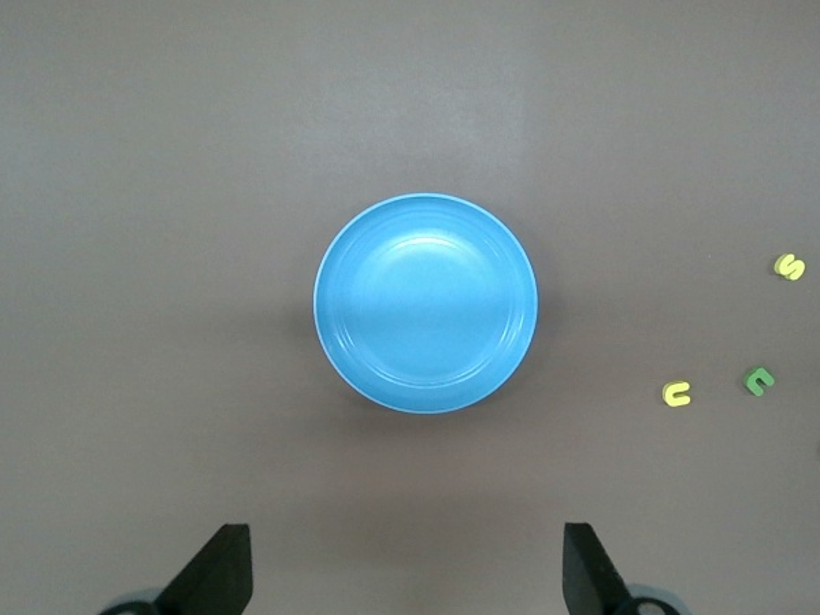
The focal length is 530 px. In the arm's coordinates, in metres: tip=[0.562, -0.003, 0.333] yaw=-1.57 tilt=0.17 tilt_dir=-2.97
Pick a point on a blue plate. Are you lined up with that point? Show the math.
Blue plate: pixel (427, 297)
Spot straight below the gripper: (419, 310)
Gap right in the image ≈ 0.008 m
Gap up in the image ≈ 0.011 m
Image right, in the arm's axes = (cos(yaw), sin(yaw)) = (cos(-1.57), sin(-1.57)) = (0.001, -1.000)
Image up, in the arm's axes = (-sin(yaw), cos(yaw)) = (1.000, 0.001)
Move = gap right × image right + gap up × image up = 0.008 × (0.001, -1.000) + 0.011 × (1.000, 0.001) = (0.011, -0.008) m
Target = tip + move = (0.562, -0.003) + (0.011, -0.008) = (0.573, -0.011) m
Distance to move = √(0.011² + (-0.008)²) = 0.014 m
Lined up (within 0.02 m)? 0.014 < 0.02, so yes
